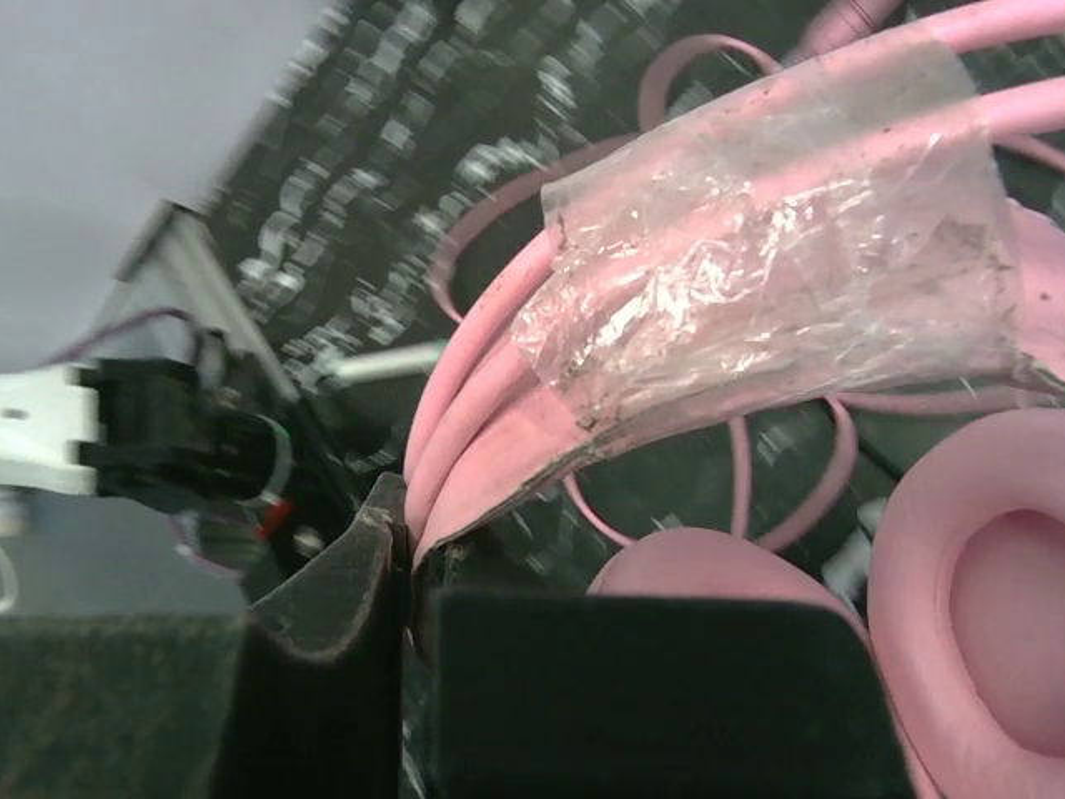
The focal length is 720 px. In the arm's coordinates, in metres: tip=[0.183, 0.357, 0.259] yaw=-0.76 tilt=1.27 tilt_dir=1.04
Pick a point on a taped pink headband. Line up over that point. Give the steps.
Taped pink headband: at (741, 285)
Where the gripper would land: (744, 573)
Error right in the image ≈ 0.076 m
Error up in the image ≈ 0.007 m
Image right, in the arm's axes = (cos(yaw), sin(yaw)) = (cos(-0.76), sin(-0.76)) = (0.725, -0.689)
Image up, in the arm's axes = (-sin(yaw), cos(yaw)) = (0.689, 0.725)
Move = error right * image right + error up * image up = 0.076 * (0.725, -0.689) + 0.007 * (0.689, 0.725) = (0.060, -0.047) m
New position = tip + move = (0.183, 0.357) + (0.060, -0.047) = (0.243, 0.310) m
Length of the move = sqrt(0.060^2 + (-0.047)^2) = 0.076 m
Lined up before moving (within 0.02 m)? 0.076 >= 0.02, so no
